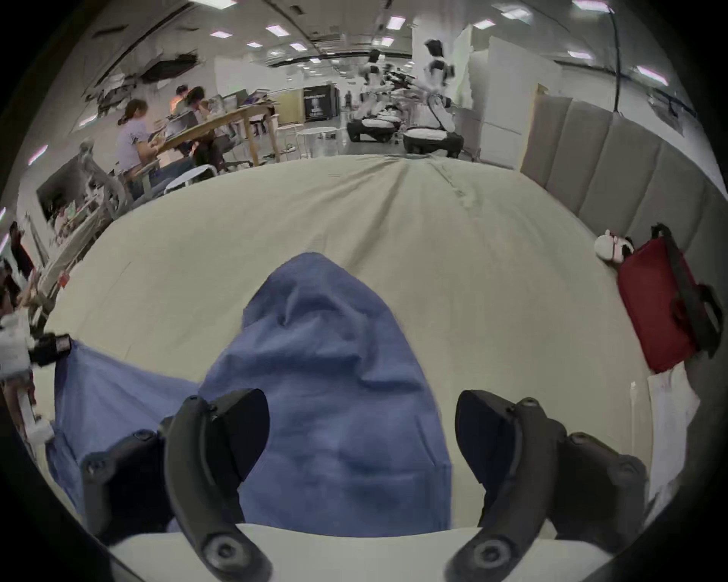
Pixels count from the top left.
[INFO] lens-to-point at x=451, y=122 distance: 185.4 cm
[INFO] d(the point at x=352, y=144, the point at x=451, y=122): 143.6 cm
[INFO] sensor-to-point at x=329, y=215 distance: 32.1 cm
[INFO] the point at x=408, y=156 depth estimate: 57.1 cm
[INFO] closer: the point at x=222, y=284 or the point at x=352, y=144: the point at x=222, y=284
